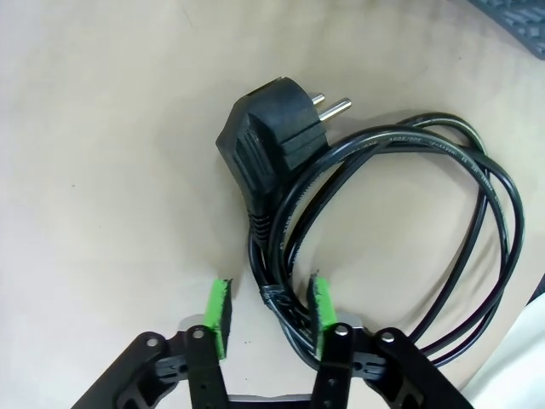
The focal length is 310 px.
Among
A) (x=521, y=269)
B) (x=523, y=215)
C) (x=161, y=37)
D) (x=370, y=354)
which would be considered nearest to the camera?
(x=370, y=354)

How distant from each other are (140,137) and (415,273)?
17.0 cm

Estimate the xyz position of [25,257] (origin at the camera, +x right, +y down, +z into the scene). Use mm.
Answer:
(-162, 31, 155)

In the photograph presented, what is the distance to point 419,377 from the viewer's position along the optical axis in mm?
75

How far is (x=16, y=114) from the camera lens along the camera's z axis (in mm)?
124

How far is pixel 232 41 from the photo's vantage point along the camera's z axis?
4.84 inches

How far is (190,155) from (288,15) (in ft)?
0.262

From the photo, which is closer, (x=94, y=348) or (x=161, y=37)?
(x=161, y=37)

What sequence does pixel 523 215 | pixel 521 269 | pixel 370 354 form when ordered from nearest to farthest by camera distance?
1. pixel 370 354
2. pixel 523 215
3. pixel 521 269

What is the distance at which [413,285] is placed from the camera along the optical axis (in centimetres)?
17.2

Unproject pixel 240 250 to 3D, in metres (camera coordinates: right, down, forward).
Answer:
(-0.016, 0.021, 0.158)

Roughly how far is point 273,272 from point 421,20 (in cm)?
14.6

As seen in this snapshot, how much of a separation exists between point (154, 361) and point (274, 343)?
0.358 ft

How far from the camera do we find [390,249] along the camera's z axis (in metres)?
0.162

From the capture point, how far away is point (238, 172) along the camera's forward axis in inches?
4.61

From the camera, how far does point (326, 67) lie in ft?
0.423

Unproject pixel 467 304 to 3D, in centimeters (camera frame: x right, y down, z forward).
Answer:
(14.1, 6.7, 18.3)

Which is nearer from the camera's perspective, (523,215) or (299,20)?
(299,20)

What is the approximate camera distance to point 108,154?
5.40 inches

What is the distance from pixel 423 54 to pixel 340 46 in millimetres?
44

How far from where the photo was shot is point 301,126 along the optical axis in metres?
0.104

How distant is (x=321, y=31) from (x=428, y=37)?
57 mm
